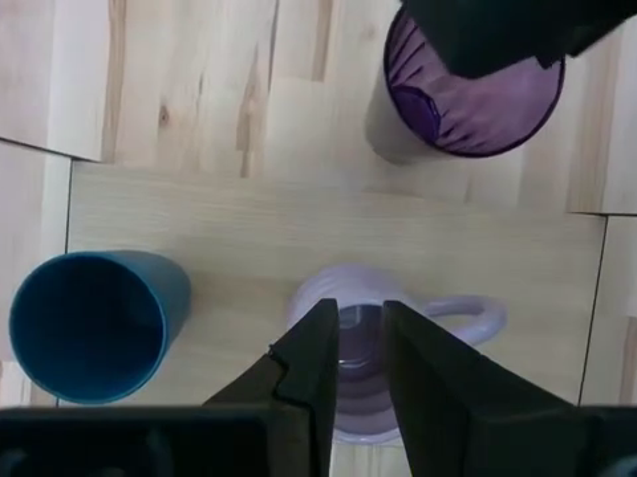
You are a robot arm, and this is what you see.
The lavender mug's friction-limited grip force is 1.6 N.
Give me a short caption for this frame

Gripper over a mug and two cups

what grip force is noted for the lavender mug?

The noted grip force for the lavender mug is 1.6 N.

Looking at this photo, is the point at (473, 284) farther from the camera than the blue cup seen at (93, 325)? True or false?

true

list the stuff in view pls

Blue cup, purple cup, lavender mug, wooden surface, black gripper parts

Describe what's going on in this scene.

A wrist or gripper camera looks down at a light wooden surface with a blue cup, a purple cup and a lavender mug on it. Black gripper fingers reach in from the bottom, in front of the mug. Another dark piece blocks part of the view at the top right.

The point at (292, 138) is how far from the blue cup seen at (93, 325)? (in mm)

206 mm

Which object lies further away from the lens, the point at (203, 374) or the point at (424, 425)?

the point at (203, 374)

